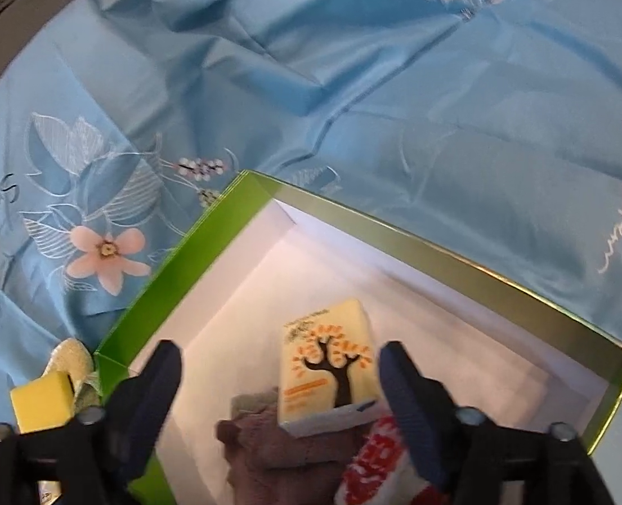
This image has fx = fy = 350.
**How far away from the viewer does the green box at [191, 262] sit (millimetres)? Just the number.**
260

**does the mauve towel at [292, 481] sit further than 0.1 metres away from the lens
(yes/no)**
yes

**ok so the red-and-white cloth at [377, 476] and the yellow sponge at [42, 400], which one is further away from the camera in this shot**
yellow sponge

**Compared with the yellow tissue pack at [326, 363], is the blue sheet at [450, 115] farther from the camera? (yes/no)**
yes

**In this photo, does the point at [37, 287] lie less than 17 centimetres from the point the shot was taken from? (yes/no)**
no

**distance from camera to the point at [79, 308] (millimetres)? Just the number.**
320

